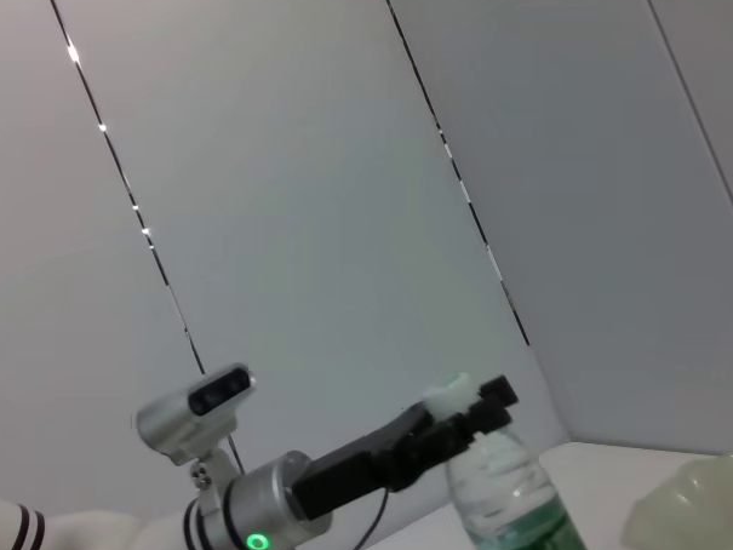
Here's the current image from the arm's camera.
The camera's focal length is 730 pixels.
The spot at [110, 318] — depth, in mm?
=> 822 mm.
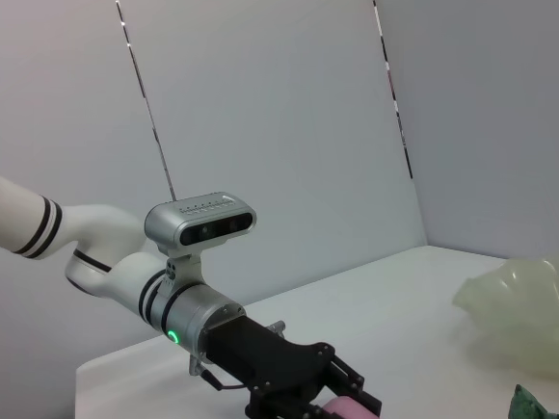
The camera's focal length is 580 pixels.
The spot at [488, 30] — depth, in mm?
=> 737 mm.
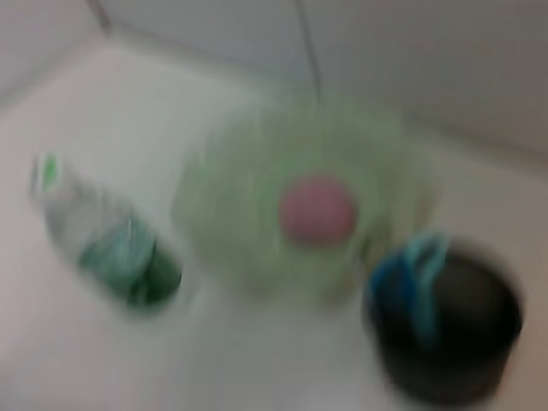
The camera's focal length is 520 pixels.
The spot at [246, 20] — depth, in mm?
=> 534 mm.
